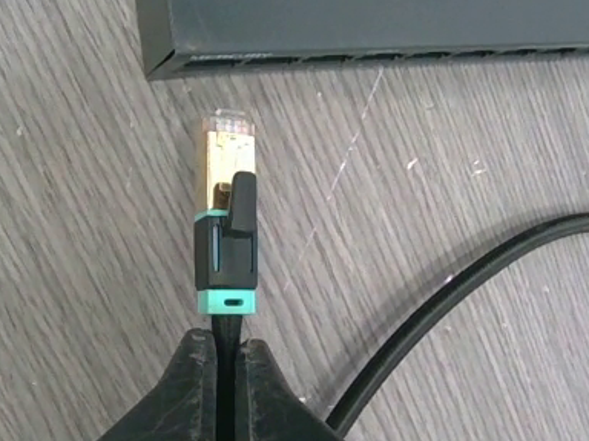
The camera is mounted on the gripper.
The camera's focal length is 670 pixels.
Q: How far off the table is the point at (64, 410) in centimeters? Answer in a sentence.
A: Its height is 0.0cm.
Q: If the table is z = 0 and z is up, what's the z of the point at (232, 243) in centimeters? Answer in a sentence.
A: It's 2.8cm up.
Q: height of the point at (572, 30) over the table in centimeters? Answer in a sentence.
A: It's 2.4cm up.
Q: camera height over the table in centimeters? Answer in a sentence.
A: It's 15.3cm up.
